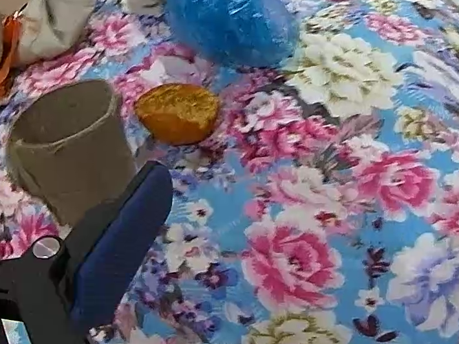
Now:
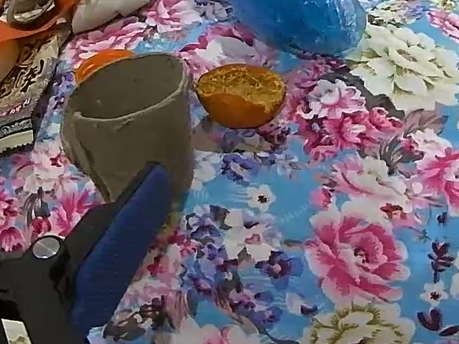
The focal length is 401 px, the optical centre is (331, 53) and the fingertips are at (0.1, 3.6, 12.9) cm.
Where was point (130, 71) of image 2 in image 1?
[65, 98]
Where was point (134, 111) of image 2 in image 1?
[66, 136]
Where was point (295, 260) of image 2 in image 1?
[231, 270]
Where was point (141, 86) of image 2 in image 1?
[76, 112]
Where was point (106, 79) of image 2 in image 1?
[45, 107]
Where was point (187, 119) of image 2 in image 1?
[124, 140]
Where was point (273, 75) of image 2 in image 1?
[205, 92]
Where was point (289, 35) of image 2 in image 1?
[223, 51]
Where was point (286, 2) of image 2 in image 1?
[215, 19]
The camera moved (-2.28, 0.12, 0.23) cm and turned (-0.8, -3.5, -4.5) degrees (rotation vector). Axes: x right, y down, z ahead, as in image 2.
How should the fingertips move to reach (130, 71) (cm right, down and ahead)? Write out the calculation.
In image 1: (65, 98)
Lens distortion: too large to triangulate
Depth by eye ≈ 14.1 cm
Right of the camera ≈ -7.8 cm
Down from the camera ≈ 0.7 cm
Offset = (right, down, depth) - fingertips = (-7.8, 0.7, 14.1) - (0.1, 3.6, 12.9) = (-7.9, -2.9, 1.2) cm
If I closed now, would that point be between the fingertips? no
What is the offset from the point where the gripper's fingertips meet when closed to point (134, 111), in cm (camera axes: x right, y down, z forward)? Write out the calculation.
In image 1: (66, 136)
Lens distortion: too large to triangulate
Depth by eye ≈ 14.0 cm
Right of the camera ≈ -7.6 cm
Down from the camera ≈ 2.2 cm
Offset = (right, down, depth) - fingertips = (-7.6, 2.2, 14.0) - (0.1, 3.6, 12.9) = (-7.7, -1.4, 1.1) cm
If I closed now, would that point be between the fingertips? no
